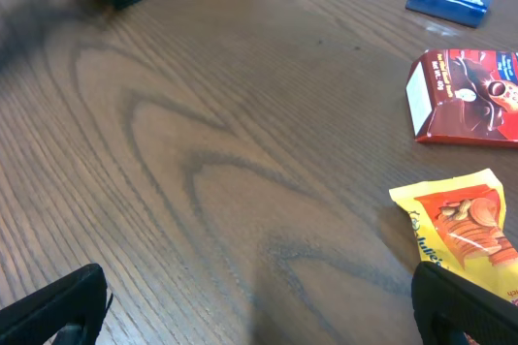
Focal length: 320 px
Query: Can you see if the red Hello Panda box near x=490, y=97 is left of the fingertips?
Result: no
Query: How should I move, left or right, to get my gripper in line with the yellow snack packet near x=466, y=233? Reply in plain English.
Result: In this image, the yellow snack packet near x=466, y=233 sits on the gripper's right.
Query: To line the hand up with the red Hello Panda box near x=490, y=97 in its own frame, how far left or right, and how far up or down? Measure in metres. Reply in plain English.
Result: To center the red Hello Panda box near x=490, y=97 on the tool axis, the gripper moves 0.159 metres right and 0.030 metres up.
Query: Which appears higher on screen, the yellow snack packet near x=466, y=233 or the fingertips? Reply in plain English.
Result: In the photo, the yellow snack packet near x=466, y=233 appears higher than the fingertips.
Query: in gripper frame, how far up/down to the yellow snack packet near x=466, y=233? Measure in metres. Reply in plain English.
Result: The TCP, moving up or down in gripper coordinates to center on the yellow snack packet near x=466, y=233, needs to go 0.032 metres down.
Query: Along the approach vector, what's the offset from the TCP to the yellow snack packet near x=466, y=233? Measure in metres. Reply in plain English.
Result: Depth-wise, along the approach, the yellow snack packet near x=466, y=233 lies in front of the fingers by 0.074 metres.
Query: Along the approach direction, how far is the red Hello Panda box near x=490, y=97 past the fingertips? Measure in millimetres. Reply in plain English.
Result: The approach depth from the fingertips to the red Hello Panda box near x=490, y=97 is about 143 millimetres.
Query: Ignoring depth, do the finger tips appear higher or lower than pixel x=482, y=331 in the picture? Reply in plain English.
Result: The finger tips are higher in the picture.
